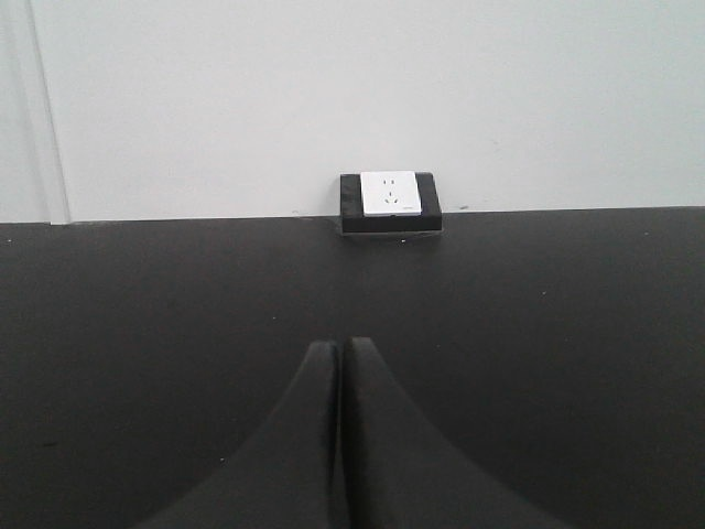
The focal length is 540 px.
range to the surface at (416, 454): 74 mm
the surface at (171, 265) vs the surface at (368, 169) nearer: the surface at (171, 265)
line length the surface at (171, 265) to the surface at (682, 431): 558 mm
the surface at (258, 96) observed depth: 811 mm
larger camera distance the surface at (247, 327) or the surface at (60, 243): the surface at (60, 243)
